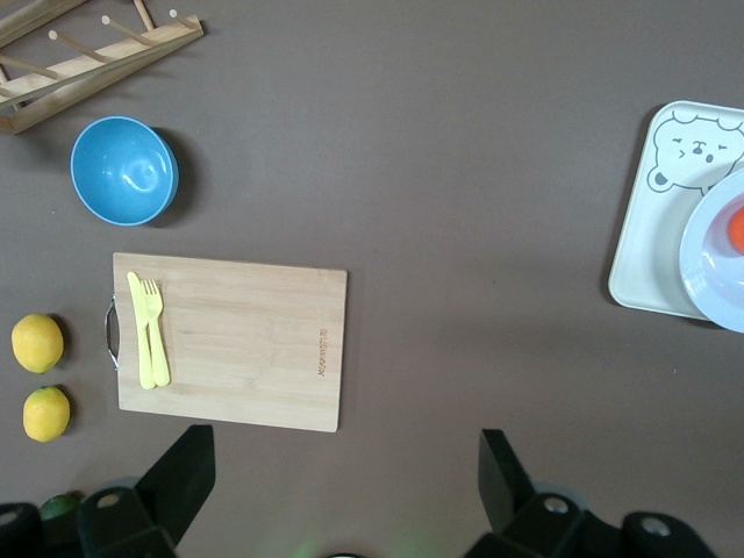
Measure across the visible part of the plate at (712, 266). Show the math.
True size: about 17.1 cm
Edge pixels: (711, 190), (711, 320)
Apparent size = 320 - 190 = 130 px
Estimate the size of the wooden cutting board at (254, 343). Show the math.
True size: about 32.4 cm
Edge pixels: (120, 333), (342, 351)
Apparent size = sqrt((342 - 120)^2 + (351 - 333)^2) = 223 px
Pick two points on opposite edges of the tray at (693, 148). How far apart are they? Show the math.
True size: about 26.5 cm
Edge pixels: (654, 311), (704, 105)
Apparent size = sqrt((704 - 654)^2 + (311 - 105)^2) = 212 px
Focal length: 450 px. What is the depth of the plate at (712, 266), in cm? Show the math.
Distance = focal length * true size / apparent size = 450 * 17.1 / 130 = 59.2 cm
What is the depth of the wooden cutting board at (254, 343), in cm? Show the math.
Distance = focal length * true size / apparent size = 450 * 32.4 / 223 = 65.4 cm
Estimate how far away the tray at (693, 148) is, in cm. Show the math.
Distance = focal length * true size / apparent size = 450 * 26.5 / 212 = 56.2 cm
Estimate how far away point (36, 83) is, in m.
0.542
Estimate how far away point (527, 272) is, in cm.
60.8
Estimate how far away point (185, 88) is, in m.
0.590
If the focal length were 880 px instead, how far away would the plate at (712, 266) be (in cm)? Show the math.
Distance = focal length * true size / apparent size = 880 * 17.1 / 130 = 115.8 cm
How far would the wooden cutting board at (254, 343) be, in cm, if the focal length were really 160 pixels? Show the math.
Distance = focal length * true size / apparent size = 160 * 32.4 / 223 = 23.2 cm
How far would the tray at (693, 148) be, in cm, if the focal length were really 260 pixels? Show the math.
Distance = focal length * true size / apparent size = 260 * 26.5 / 212 = 32.5 cm
